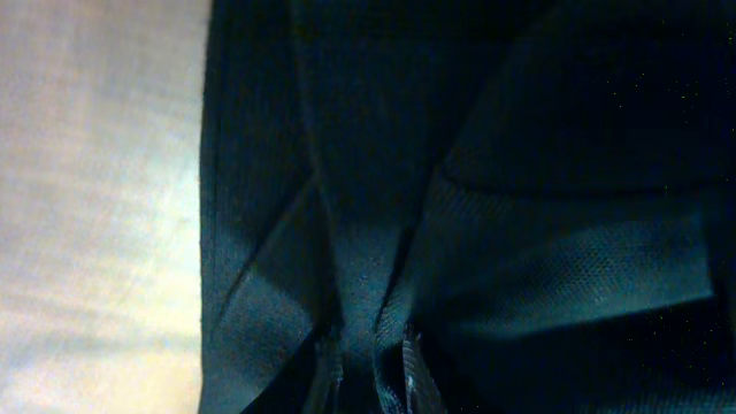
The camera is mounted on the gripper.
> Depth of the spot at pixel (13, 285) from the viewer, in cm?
9.6 centimeters
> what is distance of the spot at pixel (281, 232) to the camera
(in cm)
8.8 centimeters
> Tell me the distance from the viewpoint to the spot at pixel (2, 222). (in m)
0.087 meters
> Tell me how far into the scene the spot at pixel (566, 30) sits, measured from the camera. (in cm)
6.7 centimeters
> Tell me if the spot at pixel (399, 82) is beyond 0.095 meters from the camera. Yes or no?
No
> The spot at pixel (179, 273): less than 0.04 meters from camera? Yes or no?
No
